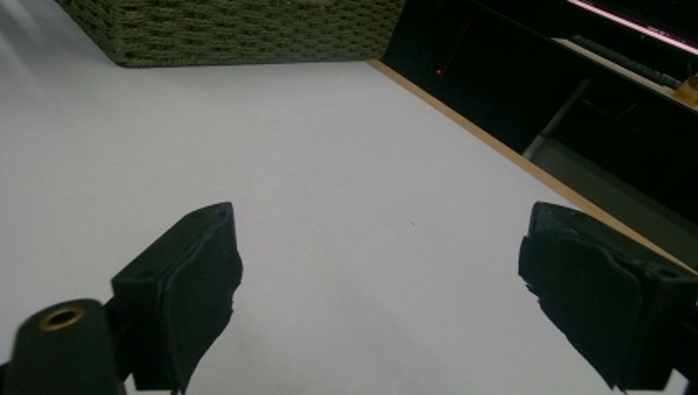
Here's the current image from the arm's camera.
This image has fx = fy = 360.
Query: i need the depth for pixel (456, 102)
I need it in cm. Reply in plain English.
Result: The estimated depth of pixel (456, 102) from the camera is 186.1 cm.
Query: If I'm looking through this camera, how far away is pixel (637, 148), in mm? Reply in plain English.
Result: The estimated depth of pixel (637, 148) from the camera is 1398 mm.
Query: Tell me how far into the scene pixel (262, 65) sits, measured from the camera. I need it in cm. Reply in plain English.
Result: Pixel (262, 65) sits 39.6 cm from the camera.
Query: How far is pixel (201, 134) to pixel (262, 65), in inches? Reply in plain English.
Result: Going straight from pixel (201, 134) to pixel (262, 65) covers 6.5 in.
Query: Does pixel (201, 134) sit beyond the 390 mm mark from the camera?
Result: No.
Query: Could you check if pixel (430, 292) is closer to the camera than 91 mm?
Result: No.
